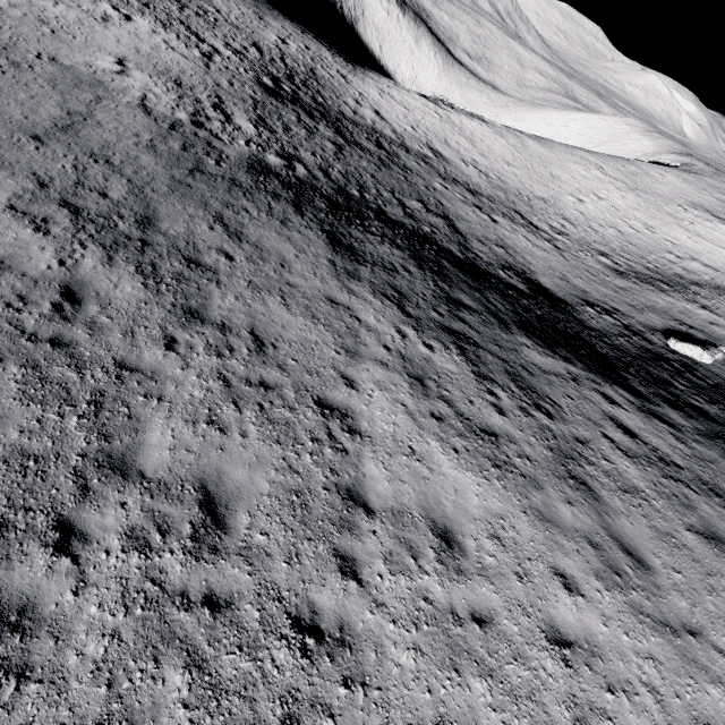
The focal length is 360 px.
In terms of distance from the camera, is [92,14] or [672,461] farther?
[92,14]

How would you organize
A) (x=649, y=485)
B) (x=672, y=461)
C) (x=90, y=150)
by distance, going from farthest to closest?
(x=90, y=150)
(x=672, y=461)
(x=649, y=485)

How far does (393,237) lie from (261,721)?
1587cm

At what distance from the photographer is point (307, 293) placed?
1104cm

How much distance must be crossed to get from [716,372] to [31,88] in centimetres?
2954

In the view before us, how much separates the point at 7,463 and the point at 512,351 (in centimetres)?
1262

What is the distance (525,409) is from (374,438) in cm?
476

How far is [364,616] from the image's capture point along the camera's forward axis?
5.58 meters

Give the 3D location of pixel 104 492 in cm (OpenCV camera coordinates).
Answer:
(-408, 205, 574)

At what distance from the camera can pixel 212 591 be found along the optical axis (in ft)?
17.2

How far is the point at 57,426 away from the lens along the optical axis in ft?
20.2

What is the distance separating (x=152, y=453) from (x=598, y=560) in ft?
28.6

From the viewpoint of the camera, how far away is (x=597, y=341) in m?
15.0

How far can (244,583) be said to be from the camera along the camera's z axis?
5.42 m

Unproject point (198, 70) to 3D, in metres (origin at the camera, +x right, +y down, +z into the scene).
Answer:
(-9.67, -17.24, 21.42)

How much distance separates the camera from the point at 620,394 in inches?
469

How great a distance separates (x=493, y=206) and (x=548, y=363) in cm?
1938

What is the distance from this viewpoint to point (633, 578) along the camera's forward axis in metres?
7.08

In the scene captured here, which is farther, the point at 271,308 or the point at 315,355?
the point at 271,308

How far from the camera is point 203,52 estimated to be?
23.5 meters

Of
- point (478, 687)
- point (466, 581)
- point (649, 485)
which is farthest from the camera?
point (649, 485)

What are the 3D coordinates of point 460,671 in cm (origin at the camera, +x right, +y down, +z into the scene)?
(145, 457, 536)

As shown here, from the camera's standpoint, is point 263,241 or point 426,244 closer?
point 263,241
